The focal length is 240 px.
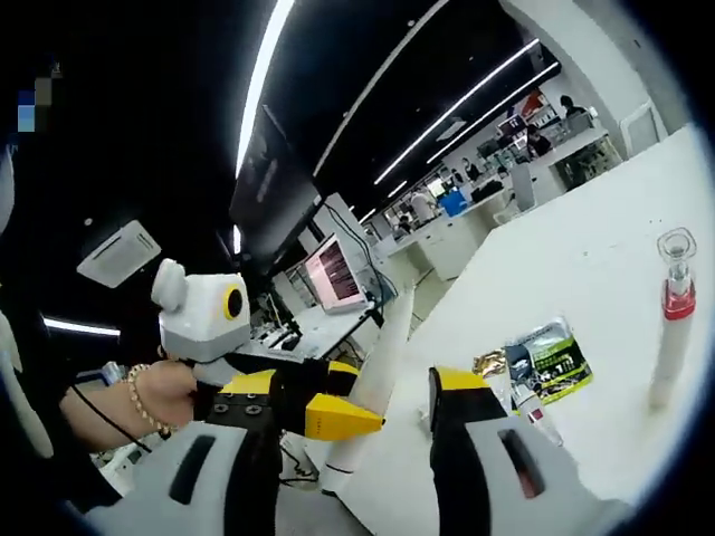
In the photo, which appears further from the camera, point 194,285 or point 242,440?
point 194,285

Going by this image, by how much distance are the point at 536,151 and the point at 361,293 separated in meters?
3.354

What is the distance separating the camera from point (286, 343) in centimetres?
86.0

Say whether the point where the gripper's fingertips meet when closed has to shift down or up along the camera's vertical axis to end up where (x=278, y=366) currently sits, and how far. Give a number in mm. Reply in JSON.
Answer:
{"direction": "down", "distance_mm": 31}

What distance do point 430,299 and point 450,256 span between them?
2.017 feet

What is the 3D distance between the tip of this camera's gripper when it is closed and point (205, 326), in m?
0.119

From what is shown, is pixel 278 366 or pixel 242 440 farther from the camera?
pixel 278 366

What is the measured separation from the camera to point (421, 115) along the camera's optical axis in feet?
12.377

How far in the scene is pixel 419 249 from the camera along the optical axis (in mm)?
3844

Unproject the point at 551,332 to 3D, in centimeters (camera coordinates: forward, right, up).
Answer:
(26.7, 31.1, -10.1)

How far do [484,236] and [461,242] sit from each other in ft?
1.083

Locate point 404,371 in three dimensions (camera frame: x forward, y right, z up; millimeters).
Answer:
(499, 116, -237)

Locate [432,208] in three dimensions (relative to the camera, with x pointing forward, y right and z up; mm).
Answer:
(4748, 1677, 1284)

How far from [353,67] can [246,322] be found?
9.543ft

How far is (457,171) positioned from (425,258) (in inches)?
124.83

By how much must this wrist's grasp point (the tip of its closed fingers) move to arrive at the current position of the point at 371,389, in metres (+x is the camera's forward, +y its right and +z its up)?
(0.017, 0.000, -0.026)

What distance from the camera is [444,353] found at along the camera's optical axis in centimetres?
46.1

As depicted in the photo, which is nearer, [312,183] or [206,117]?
[312,183]

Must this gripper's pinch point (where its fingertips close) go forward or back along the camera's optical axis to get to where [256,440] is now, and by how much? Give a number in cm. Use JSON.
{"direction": "back", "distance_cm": 7.2}

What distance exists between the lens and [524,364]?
10.27 inches

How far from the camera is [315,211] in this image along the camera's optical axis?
1.936 feet

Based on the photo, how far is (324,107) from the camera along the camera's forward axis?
244.3 cm

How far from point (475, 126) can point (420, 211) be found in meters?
3.072

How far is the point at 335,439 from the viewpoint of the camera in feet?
0.388

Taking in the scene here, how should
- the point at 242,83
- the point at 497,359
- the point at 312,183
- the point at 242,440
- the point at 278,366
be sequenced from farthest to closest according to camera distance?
the point at 242,83 > the point at 312,183 > the point at 497,359 > the point at 278,366 > the point at 242,440

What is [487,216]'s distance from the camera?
8.388ft

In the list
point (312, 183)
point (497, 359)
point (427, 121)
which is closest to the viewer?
point (497, 359)
